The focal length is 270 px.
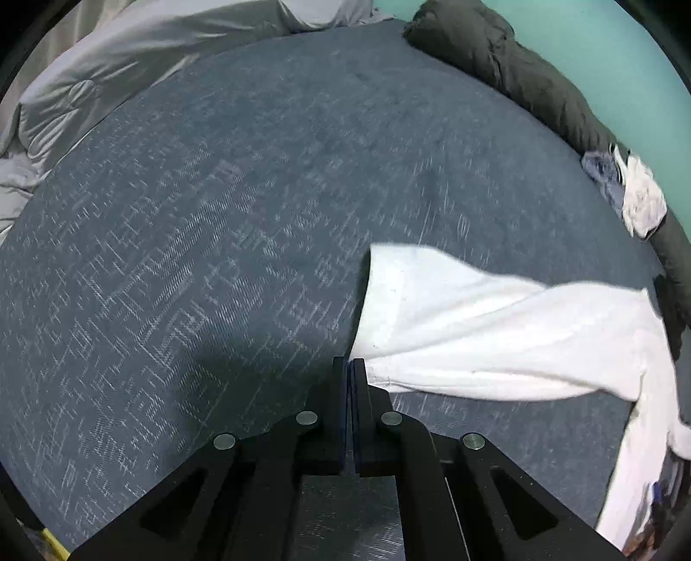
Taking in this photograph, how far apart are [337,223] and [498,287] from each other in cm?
12.1

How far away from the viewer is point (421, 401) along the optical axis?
13.4cm

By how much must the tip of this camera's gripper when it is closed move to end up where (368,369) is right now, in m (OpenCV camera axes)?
(0.012, 0.002, 0.001)

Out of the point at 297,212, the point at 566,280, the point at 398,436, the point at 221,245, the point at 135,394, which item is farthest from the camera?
the point at 566,280

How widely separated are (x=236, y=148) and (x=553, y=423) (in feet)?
1.091

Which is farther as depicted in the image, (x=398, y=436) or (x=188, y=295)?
(x=188, y=295)

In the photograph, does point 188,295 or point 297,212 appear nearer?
point 188,295

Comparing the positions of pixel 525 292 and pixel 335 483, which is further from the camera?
pixel 525 292

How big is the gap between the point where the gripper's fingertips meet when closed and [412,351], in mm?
37

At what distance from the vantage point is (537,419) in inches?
5.79

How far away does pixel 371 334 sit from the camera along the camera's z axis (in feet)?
0.457

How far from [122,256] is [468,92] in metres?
0.582

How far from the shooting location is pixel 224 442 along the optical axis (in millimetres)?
62

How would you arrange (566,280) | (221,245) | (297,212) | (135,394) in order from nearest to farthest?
(135,394)
(221,245)
(297,212)
(566,280)

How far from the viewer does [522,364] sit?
0.152 metres

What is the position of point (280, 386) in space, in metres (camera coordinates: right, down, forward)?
(-0.031, 0.043, 0.120)

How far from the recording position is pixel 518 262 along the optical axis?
20.0 centimetres

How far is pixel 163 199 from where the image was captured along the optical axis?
5.45 inches

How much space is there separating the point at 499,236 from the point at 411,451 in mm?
209

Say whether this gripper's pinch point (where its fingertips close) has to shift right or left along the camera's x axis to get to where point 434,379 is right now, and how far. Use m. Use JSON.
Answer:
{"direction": "right", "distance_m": 0.049}

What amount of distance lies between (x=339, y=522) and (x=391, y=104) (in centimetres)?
38.3

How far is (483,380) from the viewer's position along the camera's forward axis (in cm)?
14.4

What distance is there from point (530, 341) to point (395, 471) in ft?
0.510

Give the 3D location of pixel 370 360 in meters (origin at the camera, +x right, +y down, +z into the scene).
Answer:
(0.013, 0.033, 0.133)

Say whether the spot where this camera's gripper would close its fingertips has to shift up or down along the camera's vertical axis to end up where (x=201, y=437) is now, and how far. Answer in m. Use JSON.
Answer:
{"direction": "down", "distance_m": 0.032}

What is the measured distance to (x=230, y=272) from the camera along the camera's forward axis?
0.134 meters

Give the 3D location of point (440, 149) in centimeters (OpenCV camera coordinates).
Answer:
(9.9, -15.4, 23.8)
